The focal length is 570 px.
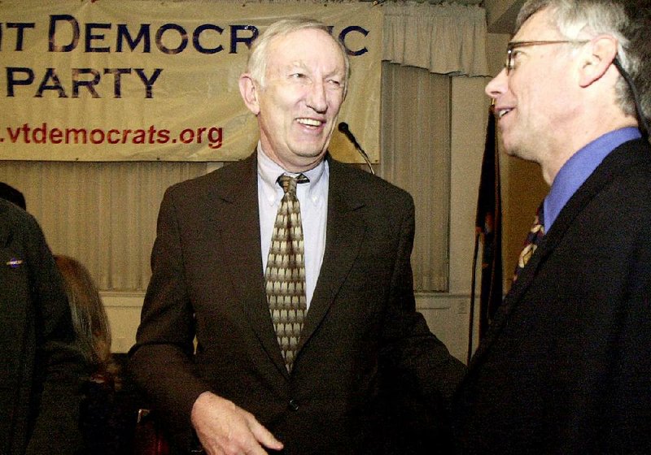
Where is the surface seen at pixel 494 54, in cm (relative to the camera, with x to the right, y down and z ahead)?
(146, -150, 490)

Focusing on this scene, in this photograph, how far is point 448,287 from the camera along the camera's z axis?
16.5 feet

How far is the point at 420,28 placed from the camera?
4.80 metres

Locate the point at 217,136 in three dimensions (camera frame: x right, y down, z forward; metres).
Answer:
(-0.87, -0.74, 4.56)

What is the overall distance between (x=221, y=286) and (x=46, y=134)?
395 centimetres

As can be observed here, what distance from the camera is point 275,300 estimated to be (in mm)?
1327

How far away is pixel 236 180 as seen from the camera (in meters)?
1.46

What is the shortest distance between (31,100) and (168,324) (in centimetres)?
400

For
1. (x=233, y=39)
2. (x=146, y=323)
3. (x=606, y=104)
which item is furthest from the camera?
(x=233, y=39)

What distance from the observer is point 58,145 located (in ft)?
15.2

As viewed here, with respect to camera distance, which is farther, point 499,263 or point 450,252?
point 450,252

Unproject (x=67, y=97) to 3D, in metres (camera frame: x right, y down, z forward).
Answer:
(-2.08, -1.06, 4.57)

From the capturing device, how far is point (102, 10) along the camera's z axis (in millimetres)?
4504

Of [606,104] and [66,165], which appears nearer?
[606,104]

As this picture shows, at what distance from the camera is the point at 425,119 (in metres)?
4.99

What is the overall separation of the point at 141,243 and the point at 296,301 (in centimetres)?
394

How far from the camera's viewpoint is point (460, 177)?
16.4 feet

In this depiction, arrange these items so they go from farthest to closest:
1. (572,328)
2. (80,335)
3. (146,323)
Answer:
(80,335), (146,323), (572,328)

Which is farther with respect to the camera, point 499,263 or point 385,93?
point 385,93

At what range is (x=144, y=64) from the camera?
14.8 feet

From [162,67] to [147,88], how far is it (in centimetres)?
21

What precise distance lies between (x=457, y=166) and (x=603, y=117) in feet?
13.5

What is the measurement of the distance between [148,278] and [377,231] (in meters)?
3.91
